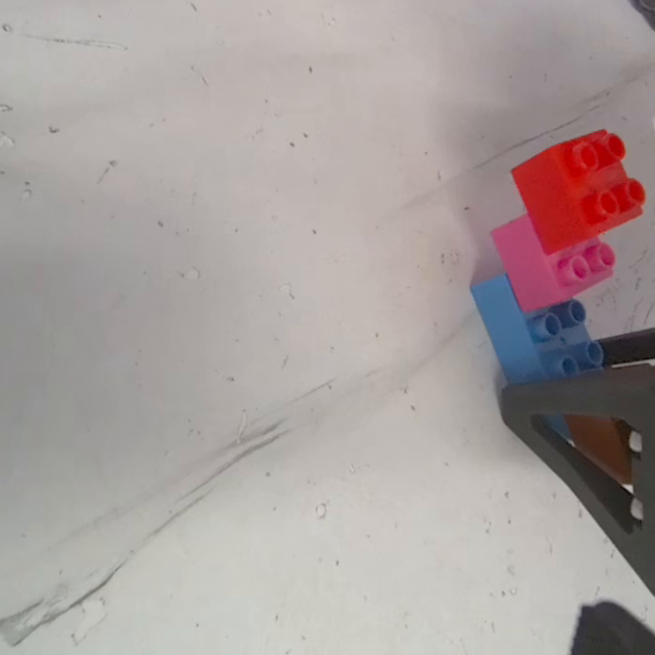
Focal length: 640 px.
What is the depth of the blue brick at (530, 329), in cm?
25.1
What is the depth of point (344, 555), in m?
0.207
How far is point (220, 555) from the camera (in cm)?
19.1
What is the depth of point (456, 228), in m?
0.263
